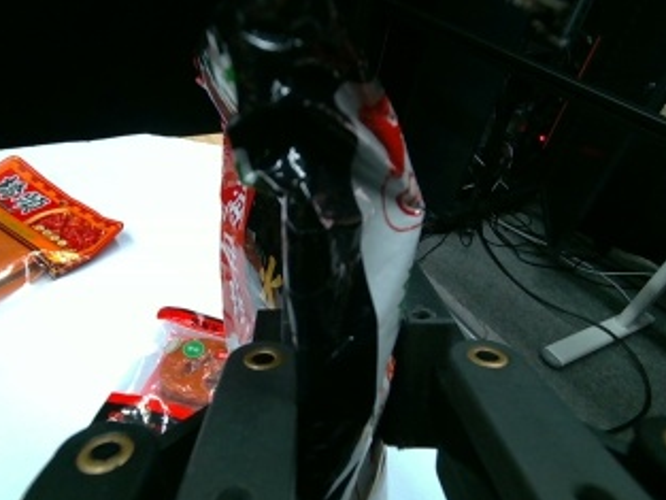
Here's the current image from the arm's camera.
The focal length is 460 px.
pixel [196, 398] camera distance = 330 mm.
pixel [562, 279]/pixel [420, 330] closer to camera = Pixel [420, 330].
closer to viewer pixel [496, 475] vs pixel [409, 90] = Pixel [496, 475].
